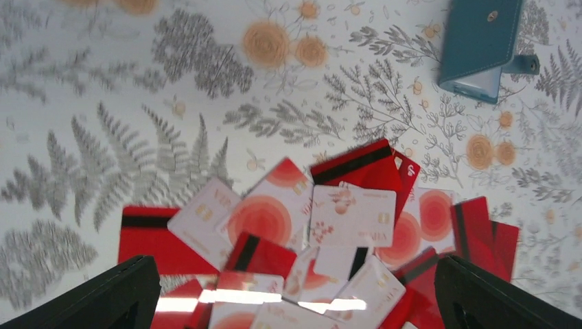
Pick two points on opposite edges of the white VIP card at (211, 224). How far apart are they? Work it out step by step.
Physical span ≈ 5.4 cm
Endpoints: (192, 248), (237, 194)
Apparent span = √((237 − 192)² + (248 − 194)²) = 70 px
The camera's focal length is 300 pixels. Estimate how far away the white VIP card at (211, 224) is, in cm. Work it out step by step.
Distance from the camera = focal length × physical span / apparent span = 300 × 5.4 / 70 = 23.1 cm
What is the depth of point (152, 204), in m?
0.23
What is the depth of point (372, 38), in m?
0.29
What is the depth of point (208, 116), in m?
0.24
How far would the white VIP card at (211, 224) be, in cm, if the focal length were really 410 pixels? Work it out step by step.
Distance from the camera = focal length × physical span / apparent span = 410 × 5.4 / 70 = 31.6 cm
